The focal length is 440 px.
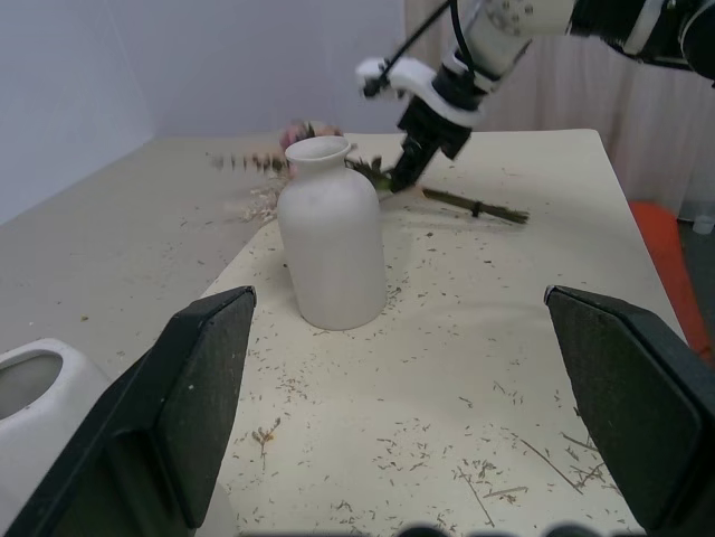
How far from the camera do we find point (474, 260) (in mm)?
400

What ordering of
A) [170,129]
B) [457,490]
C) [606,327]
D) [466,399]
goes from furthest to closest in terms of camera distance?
[170,129], [466,399], [457,490], [606,327]

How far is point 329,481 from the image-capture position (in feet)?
0.796

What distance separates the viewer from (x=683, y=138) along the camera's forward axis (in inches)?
48.59

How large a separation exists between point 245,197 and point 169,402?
538mm

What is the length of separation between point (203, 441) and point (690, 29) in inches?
14.38

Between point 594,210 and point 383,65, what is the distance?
25.8 cm

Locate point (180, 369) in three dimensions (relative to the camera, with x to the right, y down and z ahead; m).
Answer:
(-0.027, 0.015, 0.067)

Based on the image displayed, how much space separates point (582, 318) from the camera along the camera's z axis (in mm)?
86

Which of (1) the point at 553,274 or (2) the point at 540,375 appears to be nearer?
(2) the point at 540,375

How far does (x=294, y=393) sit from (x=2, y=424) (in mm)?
192

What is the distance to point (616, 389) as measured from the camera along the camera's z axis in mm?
77

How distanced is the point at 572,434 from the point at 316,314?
187 millimetres

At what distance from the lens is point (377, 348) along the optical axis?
323 mm

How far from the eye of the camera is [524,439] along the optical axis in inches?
9.81

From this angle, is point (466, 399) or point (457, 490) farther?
point (466, 399)

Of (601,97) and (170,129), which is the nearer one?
(170,129)

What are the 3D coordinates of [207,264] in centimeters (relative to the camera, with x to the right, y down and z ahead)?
(-15.3, -0.8, 44.8)

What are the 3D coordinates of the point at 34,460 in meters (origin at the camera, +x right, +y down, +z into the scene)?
(-0.092, 0.053, 0.123)

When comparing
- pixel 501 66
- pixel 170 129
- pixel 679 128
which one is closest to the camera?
pixel 501 66

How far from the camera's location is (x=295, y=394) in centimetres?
29.7

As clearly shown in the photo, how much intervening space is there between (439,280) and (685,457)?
12.69 inches

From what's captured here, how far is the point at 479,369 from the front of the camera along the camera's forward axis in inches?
11.59
